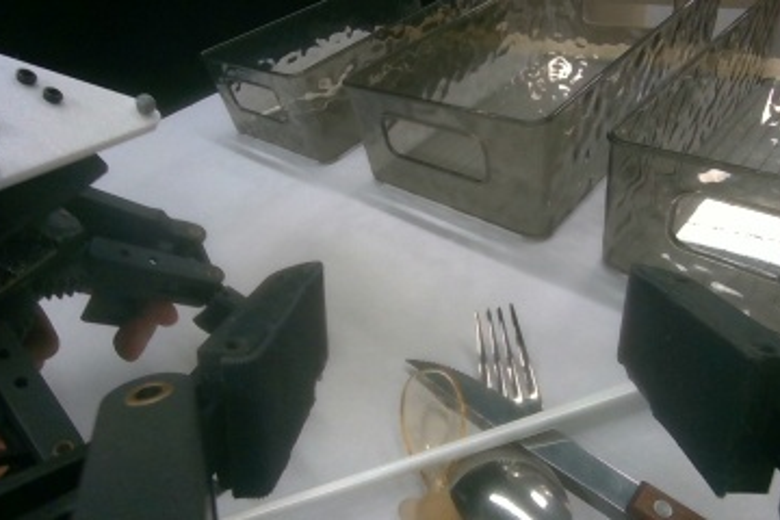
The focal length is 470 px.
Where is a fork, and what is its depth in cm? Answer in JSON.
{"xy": [505, 369], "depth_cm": 21.5}
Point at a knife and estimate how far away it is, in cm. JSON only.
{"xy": [620, 497], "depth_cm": 16.3}
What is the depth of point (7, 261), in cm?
14.6
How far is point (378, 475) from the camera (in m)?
0.19
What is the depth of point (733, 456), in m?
0.07
